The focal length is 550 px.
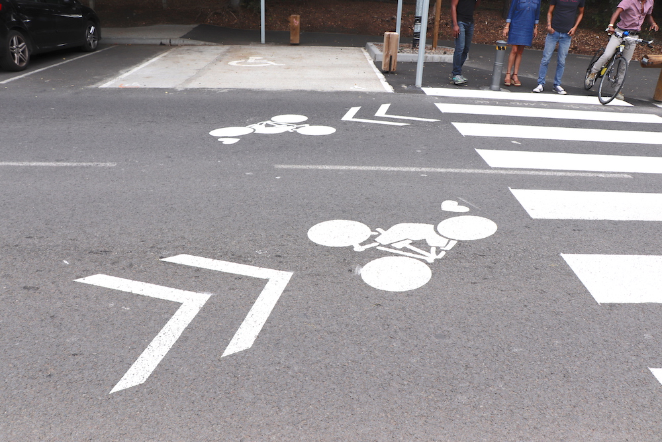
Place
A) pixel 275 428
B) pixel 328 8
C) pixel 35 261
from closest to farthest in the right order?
pixel 275 428 < pixel 35 261 < pixel 328 8

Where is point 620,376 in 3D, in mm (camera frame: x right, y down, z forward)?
(1470, 790, 2783)

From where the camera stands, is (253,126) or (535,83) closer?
(253,126)

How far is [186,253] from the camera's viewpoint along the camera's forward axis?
156 inches

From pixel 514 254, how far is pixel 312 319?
1710 mm

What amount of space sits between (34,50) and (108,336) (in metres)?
10.4

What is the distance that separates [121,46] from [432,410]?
14.4 meters

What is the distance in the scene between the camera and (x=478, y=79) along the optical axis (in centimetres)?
1105

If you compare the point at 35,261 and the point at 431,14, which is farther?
the point at 431,14

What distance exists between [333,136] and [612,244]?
12.1ft

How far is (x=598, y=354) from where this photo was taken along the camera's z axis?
296cm

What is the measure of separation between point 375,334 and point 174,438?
120cm

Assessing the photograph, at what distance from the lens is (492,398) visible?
262 centimetres

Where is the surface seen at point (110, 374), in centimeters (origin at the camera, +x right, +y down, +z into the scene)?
(-110, 76, 274)

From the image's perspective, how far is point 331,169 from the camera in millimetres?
5754

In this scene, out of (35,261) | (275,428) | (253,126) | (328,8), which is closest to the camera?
(275,428)

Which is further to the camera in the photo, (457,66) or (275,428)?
(457,66)

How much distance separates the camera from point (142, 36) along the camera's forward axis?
49.9 ft

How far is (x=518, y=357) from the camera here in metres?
2.92

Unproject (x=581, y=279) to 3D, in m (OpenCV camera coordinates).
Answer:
(1.69, 0.40, 3.70)

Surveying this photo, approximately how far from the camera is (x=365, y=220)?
4559mm

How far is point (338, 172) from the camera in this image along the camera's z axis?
5.68 metres

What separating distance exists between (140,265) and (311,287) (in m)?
1.22
